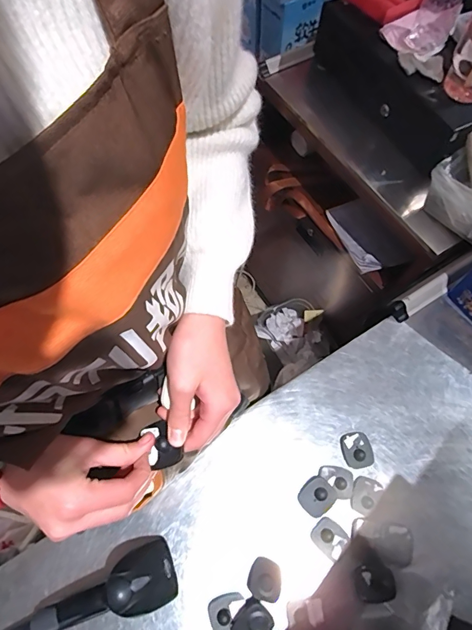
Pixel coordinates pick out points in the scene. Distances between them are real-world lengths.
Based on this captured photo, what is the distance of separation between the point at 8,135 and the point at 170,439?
0.872ft

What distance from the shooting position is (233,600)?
0.483m

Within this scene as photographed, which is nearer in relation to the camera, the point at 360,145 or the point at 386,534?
the point at 386,534

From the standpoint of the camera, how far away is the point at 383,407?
59.3 centimetres

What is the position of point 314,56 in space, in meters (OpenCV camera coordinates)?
(0.178, -0.588, 0.922)

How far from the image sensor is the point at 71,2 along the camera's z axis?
0.161m

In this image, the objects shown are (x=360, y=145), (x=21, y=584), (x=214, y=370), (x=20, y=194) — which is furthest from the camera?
(x=360, y=145)

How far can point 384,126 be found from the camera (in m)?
0.822

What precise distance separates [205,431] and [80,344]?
0.171 m

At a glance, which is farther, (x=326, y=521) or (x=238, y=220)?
(x=326, y=521)

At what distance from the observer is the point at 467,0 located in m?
0.748

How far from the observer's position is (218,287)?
375 mm

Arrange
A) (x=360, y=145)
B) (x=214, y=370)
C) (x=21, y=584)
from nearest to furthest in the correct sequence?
(x=214, y=370) → (x=21, y=584) → (x=360, y=145)

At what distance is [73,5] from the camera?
162 mm

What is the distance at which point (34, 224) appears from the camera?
16.8 cm

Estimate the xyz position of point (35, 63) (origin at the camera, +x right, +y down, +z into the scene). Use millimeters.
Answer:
(-76, -96, 155)

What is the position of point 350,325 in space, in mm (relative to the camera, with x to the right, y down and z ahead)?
(315, 29, 1111)

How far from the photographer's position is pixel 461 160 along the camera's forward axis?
700mm

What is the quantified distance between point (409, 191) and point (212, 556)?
0.699m

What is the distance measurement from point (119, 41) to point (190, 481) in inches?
19.94

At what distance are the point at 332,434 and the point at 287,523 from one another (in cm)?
13.2

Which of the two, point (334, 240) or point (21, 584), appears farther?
point (334, 240)
